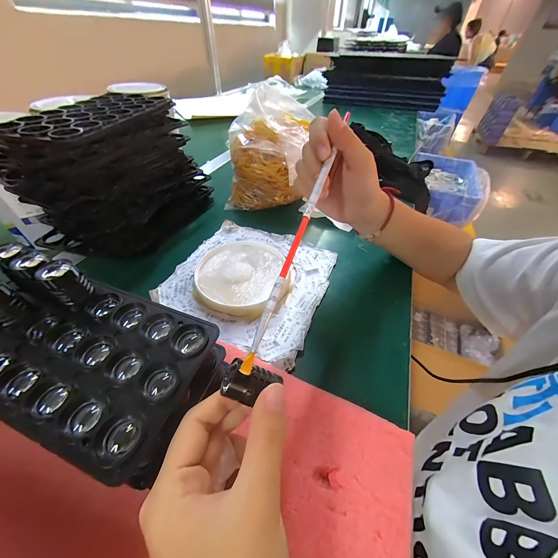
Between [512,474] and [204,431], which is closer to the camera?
[204,431]

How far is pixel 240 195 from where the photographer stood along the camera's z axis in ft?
1.433

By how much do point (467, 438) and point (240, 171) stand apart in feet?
1.528

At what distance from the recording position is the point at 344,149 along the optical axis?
8.34 inches

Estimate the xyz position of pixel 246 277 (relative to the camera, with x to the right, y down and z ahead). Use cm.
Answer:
(-4.2, -0.2, 30.6)

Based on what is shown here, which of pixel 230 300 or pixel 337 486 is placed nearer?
pixel 337 486

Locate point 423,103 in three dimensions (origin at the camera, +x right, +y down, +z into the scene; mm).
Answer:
(615, -745, 1015)

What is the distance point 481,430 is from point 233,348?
267 mm

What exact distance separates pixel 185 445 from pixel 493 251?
15.33 inches

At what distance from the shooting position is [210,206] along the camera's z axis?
473 mm

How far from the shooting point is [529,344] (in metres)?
0.253

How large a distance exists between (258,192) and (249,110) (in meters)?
0.127

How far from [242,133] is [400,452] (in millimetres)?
449

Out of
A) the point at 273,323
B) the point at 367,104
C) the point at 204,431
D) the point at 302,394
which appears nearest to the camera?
the point at 204,431

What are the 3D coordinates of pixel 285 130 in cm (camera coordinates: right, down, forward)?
(1.0, -23.0, 37.0)

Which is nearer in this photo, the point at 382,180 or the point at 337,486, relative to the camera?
the point at 337,486

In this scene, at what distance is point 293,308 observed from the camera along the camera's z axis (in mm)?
291

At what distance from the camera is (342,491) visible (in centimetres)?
17.1

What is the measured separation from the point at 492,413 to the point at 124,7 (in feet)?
8.122

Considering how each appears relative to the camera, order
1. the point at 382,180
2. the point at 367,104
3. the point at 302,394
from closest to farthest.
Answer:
the point at 302,394 < the point at 382,180 < the point at 367,104

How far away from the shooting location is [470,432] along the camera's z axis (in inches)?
9.92

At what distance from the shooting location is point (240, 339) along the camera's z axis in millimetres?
262

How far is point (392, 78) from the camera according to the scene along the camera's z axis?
994 mm
